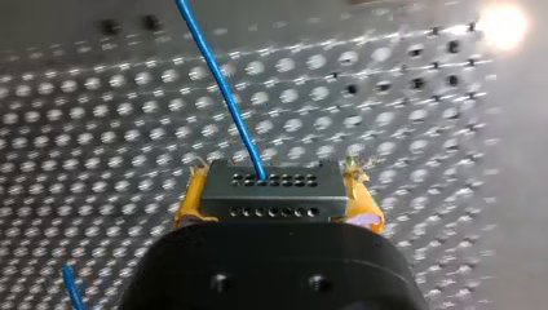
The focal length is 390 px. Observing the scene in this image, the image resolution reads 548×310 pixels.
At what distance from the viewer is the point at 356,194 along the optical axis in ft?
0.391

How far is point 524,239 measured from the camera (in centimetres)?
25.9

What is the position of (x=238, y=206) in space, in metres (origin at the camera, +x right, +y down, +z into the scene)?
(-0.010, 0.014, 0.113)

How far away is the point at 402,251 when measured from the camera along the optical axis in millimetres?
277

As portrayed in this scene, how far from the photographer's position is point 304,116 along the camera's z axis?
0.847 feet

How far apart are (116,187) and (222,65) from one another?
0.431 feet

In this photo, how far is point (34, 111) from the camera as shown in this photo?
29.5cm

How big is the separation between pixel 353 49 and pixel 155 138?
152 millimetres

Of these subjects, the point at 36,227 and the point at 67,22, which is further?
the point at 36,227

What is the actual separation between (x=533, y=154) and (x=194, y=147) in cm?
22.2

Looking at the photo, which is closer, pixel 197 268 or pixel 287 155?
pixel 197 268

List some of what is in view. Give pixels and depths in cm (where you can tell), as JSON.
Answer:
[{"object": "blue cable", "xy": [222, 83]}, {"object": "black connector", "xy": [272, 193], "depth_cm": 11.3}]

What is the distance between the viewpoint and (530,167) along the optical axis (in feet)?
0.796

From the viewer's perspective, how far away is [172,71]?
0.264 meters

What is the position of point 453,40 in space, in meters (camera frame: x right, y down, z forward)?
(0.105, -0.069, 0.227)

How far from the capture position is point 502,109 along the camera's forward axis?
235 mm

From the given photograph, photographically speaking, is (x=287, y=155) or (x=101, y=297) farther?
(x=101, y=297)

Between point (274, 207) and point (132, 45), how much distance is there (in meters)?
0.199
